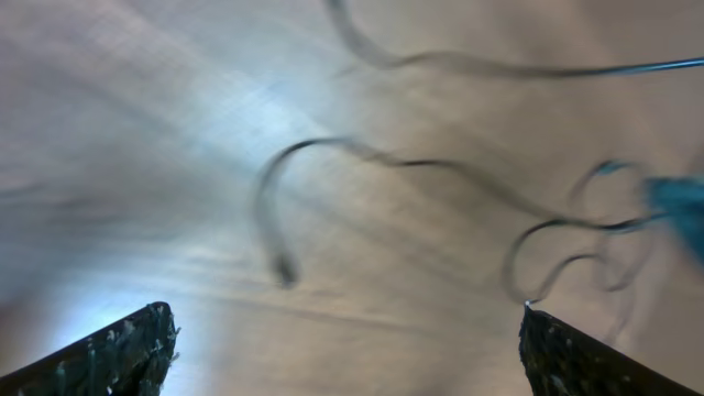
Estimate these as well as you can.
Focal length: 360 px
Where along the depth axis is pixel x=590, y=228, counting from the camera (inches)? 25.6
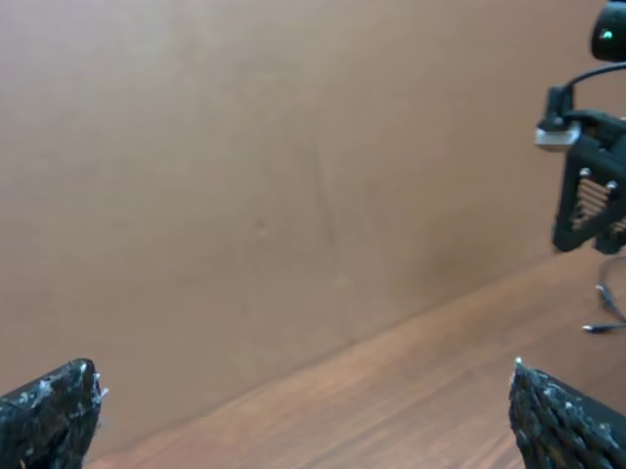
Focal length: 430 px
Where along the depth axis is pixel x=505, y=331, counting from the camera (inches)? 24.5
